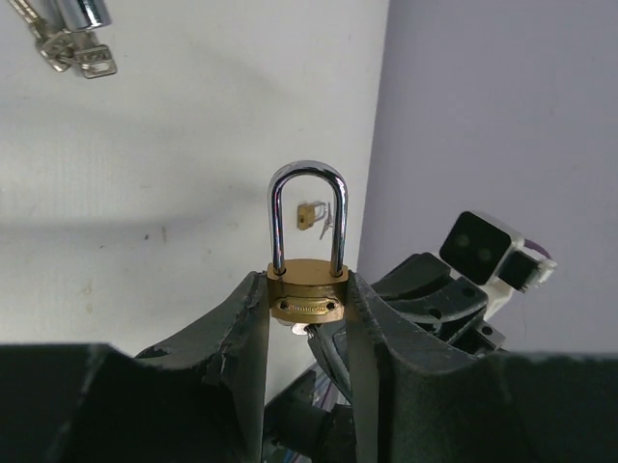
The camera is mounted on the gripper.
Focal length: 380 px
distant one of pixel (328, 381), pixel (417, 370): pixel (328, 381)
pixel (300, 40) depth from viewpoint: 42.2 cm
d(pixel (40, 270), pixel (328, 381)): 54.4 cm
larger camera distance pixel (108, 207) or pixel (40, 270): pixel (108, 207)
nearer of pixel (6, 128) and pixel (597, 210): pixel (6, 128)
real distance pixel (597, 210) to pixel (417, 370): 71.2 cm
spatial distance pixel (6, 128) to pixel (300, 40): 32.2 cm
